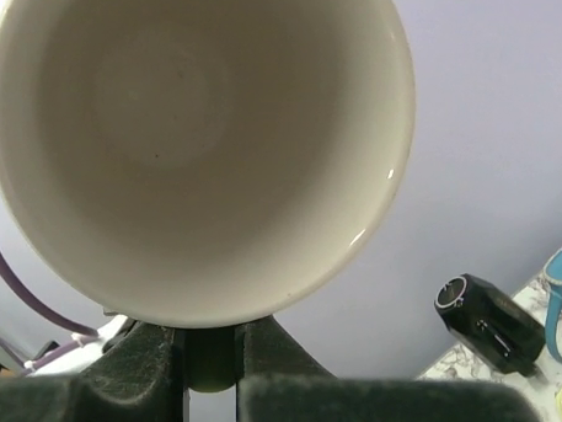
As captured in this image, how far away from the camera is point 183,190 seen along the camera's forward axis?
137mm

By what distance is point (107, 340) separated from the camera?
15.32 inches

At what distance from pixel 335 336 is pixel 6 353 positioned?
0.55 meters

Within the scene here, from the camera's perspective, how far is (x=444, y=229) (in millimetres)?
720

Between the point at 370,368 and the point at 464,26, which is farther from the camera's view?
the point at 370,368

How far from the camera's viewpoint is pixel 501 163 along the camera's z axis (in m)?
0.69

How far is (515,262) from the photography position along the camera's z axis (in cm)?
72.8

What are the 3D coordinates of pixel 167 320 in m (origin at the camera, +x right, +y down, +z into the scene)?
(-0.023, 0.022, 0.096)

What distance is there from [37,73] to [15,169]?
0.02 meters

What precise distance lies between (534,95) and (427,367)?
425 millimetres

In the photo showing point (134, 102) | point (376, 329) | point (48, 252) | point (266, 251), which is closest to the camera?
point (48, 252)

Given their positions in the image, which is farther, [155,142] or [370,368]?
[370,368]

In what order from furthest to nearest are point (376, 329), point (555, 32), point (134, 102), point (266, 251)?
1. point (376, 329)
2. point (555, 32)
3. point (134, 102)
4. point (266, 251)

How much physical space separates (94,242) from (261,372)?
51 mm

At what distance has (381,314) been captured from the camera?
0.77 meters

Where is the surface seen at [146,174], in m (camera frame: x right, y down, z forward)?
(-0.039, -0.011, 0.137)

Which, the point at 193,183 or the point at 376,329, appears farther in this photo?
the point at 376,329

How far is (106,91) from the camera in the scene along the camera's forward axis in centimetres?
12.9

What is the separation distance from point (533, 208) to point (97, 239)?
28.19 inches

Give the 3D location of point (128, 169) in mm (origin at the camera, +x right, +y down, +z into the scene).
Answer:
(-43, -12, 134)

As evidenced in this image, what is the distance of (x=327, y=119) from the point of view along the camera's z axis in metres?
0.12

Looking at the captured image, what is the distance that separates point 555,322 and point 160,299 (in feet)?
1.67

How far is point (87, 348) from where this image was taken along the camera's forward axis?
0.41 metres
